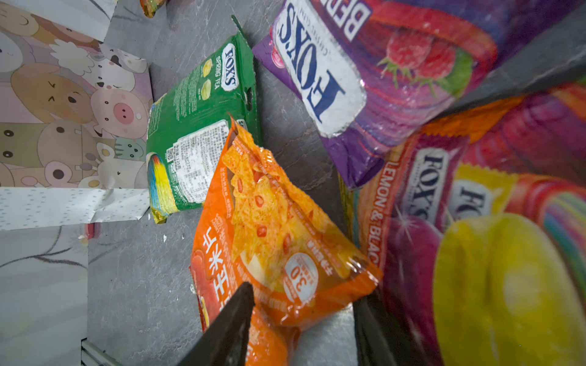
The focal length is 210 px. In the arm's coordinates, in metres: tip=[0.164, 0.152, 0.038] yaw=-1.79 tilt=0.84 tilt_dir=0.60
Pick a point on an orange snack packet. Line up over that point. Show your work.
Orange snack packet: pixel (269, 240)
Spot straight below the gripper: (298, 294)
Gap right in the image ≈ -0.012 m
Gap up in the image ≈ 0.022 m
Image right, in the arm's axes = (cos(yaw), sin(yaw)) = (cos(-1.79), sin(-1.79)) = (-0.217, -0.976)
Image up, in the arm's axes = (-sin(yaw), cos(yaw)) = (0.976, -0.217)
Move = gap right · image right + gap up · image up = -0.012 · (-0.217, -0.976) + 0.022 · (0.976, -0.217) = (0.024, 0.007) m
New position = tip + move = (0.164, 0.152) + (0.024, 0.007) = (0.188, 0.159) m
Distance to move = √(0.024² + 0.007²) = 0.025 m
Lined up already (within 0.02 m)? 0.025 ≥ 0.02, so no
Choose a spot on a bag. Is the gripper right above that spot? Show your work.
Bag: pixel (381, 61)
Spot straight below the gripper: (298, 294)
Gap right in the image ≈ 0.040 m
Gap up in the image ≈ 0.087 m
Image right, in the arm's axes = (cos(yaw), sin(yaw)) = (cos(-1.79), sin(-1.79)) = (-0.217, -0.976)
Image up, in the arm's axes = (-sin(yaw), cos(yaw)) = (0.976, -0.217)
Move = gap right · image right + gap up · image up = 0.040 · (-0.217, -0.976) + 0.087 · (0.976, -0.217) = (0.076, -0.058) m
New position = tip + move = (0.164, 0.152) + (0.076, -0.058) = (0.240, 0.094) m
Distance to move = √(0.076² + (-0.058)²) = 0.096 m
Lined up (within 0.02 m)? 0.096 ≥ 0.02, so no
